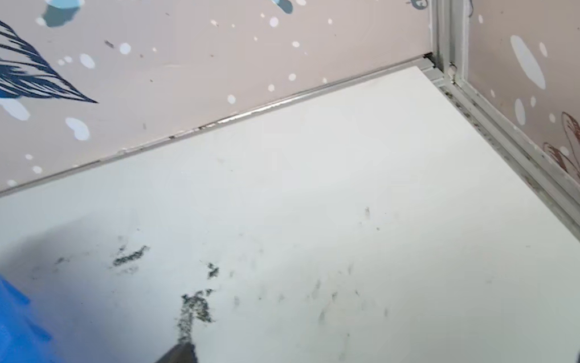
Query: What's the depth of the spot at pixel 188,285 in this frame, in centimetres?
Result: 33.5 cm
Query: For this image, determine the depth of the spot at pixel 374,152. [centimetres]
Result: 37.8 cm
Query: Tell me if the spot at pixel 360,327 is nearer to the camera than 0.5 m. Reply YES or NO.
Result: YES
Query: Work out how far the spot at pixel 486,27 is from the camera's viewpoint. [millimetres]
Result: 403 mm
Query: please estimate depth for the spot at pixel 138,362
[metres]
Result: 0.304 m
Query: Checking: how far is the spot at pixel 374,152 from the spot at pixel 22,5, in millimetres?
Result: 359 mm
